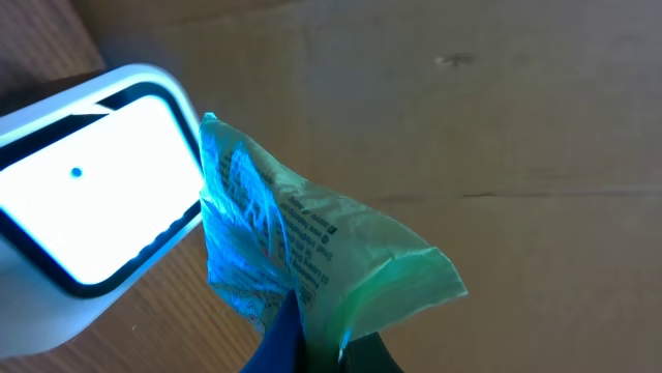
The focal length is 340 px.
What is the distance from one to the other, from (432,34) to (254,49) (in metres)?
0.11

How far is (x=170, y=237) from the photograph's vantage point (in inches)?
6.55

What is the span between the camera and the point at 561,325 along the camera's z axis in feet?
0.99

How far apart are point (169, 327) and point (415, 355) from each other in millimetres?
264

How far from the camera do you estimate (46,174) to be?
0.12m

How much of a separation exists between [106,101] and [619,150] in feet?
0.90

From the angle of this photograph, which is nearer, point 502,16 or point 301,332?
point 301,332

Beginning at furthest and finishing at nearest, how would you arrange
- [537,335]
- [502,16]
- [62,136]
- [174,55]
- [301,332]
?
[537,335] > [174,55] > [502,16] > [62,136] > [301,332]

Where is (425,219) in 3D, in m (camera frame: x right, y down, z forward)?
(0.077, 0.027, 0.264)

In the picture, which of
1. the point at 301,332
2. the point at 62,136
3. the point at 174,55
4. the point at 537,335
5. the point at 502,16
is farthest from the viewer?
the point at 537,335

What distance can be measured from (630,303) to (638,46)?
211mm

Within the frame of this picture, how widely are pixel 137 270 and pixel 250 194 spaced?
0.09 m

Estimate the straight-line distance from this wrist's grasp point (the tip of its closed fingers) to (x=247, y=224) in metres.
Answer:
0.03

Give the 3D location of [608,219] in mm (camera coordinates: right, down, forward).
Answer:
(194, 24, 230)

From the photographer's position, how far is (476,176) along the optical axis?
0.765ft

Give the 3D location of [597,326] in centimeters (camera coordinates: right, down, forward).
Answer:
(23.7, 12.5, 29.2)

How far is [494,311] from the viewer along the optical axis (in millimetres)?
307

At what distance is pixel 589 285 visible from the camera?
0.877 feet

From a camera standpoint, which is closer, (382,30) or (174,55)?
(382,30)

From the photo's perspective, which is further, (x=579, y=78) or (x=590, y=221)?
(x=590, y=221)

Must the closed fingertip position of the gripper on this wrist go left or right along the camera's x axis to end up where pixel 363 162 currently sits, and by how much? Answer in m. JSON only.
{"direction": "right", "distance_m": 0.026}

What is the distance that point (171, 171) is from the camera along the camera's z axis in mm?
160

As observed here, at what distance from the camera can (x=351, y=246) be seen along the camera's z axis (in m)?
0.08

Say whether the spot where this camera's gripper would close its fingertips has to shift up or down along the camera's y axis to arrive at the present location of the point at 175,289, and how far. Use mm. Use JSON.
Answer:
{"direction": "down", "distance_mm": 49}

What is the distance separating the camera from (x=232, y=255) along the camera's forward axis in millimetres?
106

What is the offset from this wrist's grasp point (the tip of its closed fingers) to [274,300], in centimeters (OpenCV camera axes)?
(-1.5, -0.2, 0.0)

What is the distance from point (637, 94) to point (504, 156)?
0.239ft
